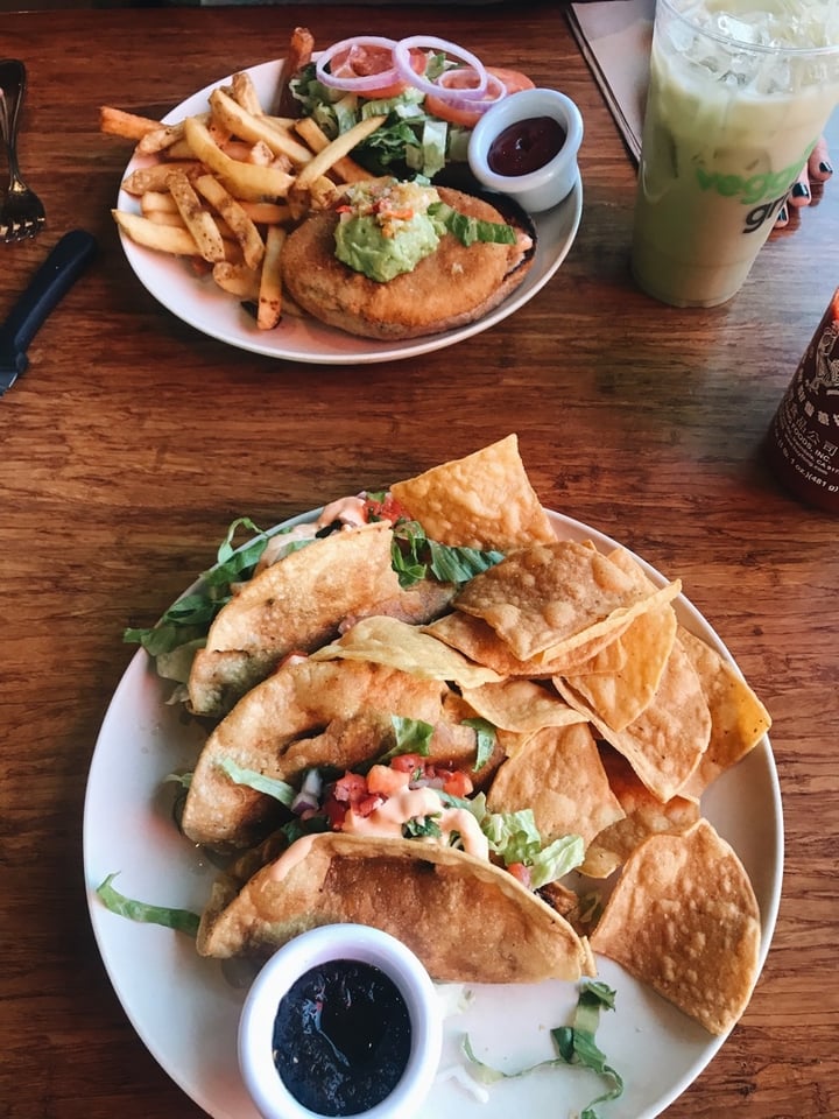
Prompt: I'm about to grab the white round plate @ x=305, y=329. How wide is it, in mm? Return JSON.
Response: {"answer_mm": 231}

Prompt: What does the small dipping bowl @ x=522, y=119 measure across, in mm? Return JSON.
Response: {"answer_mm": 72}

Prompt: Give me the direct distance from the white round plate @ x=305, y=329 to the small dipping bowl @ x=522, y=119. In mm, please. Return JSON.
Response: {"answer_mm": 191}

